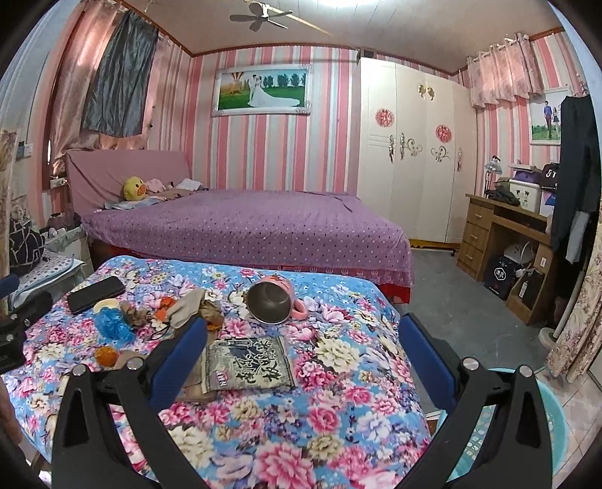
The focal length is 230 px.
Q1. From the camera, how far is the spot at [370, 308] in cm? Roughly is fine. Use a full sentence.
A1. The distance between the camera and the spot at [370, 308] comes out to 42 centimetres.

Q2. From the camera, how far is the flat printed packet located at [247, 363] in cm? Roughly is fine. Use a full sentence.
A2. The distance between the camera and the flat printed packet located at [247, 363] comes out to 27 centimetres.

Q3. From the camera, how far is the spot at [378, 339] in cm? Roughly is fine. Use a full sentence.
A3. The distance between the camera and the spot at [378, 339] comes out to 34 centimetres.

